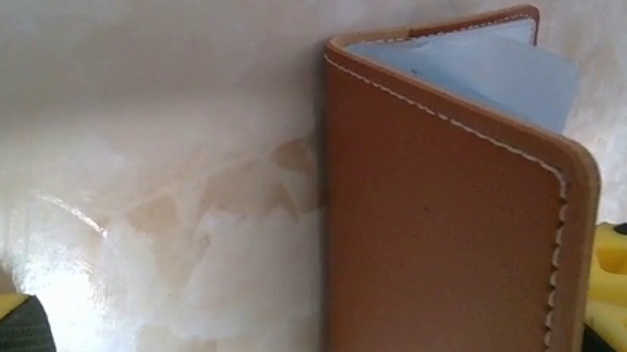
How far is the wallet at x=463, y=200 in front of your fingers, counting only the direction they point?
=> approximately 0.7cm
